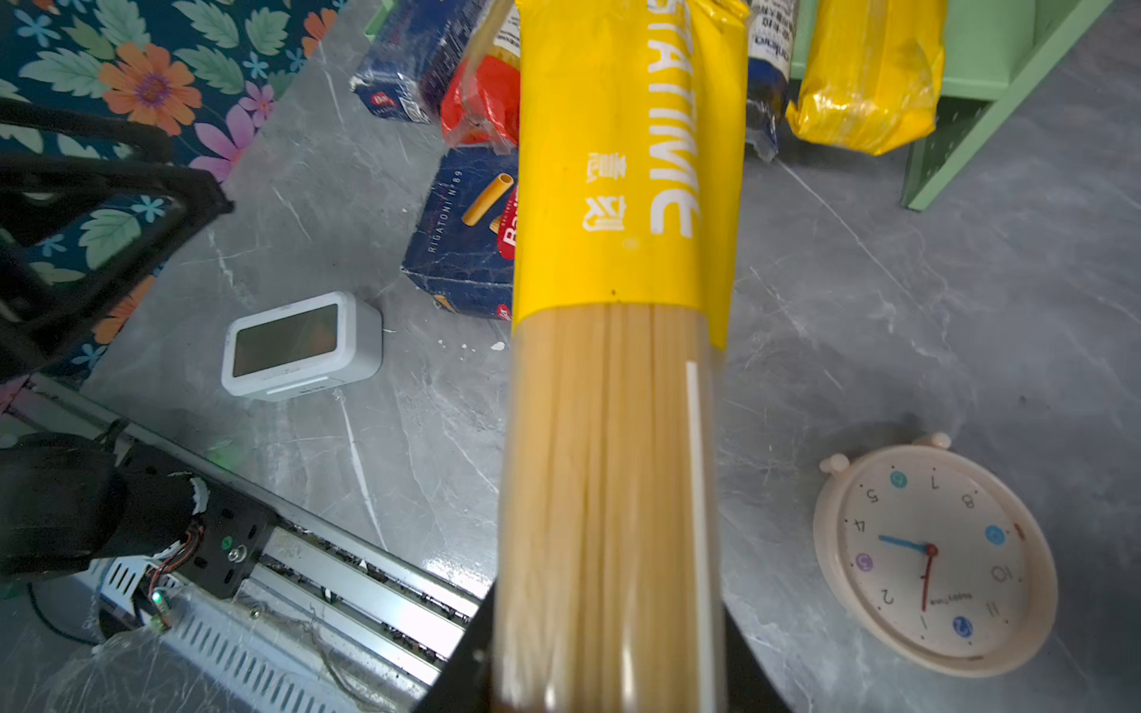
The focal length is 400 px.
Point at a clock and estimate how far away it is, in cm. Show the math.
Pixel: (933, 551)
Opposite edges: (868, 629), (995, 477)
Span in pixels = √((995 − 868)² + (629 − 477)²) = 198 px
True span ≈ 12.5 cm
Distance = focal length × true span ÷ span in pixels = 400 × 12.5 ÷ 198 = 25.3 cm
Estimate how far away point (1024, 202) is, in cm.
35.2
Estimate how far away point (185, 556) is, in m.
0.358
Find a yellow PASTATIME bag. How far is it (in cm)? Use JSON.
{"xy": [873, 75], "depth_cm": 22.5}
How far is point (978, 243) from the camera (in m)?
0.347
